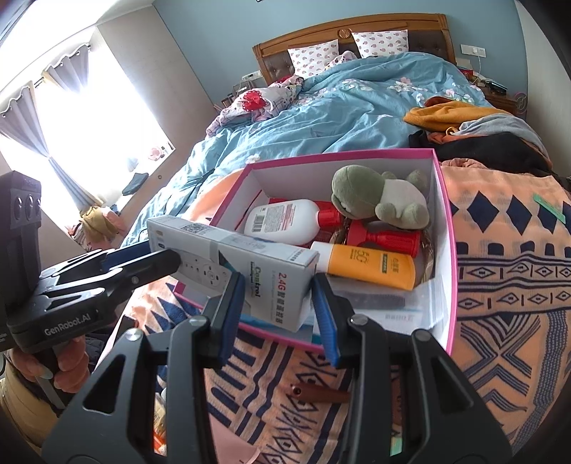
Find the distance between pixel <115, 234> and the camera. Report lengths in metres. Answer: About 1.625 metres from the camera.
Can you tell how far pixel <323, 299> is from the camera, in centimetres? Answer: Its depth is about 9.3 centimetres.
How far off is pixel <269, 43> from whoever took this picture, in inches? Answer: The depth is 60.7 inches.
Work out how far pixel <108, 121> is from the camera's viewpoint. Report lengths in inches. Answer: About 61.5 inches from the camera.
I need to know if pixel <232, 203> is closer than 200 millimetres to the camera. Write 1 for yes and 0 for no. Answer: 0
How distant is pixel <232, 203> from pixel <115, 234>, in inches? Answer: I get 75.7 inches.
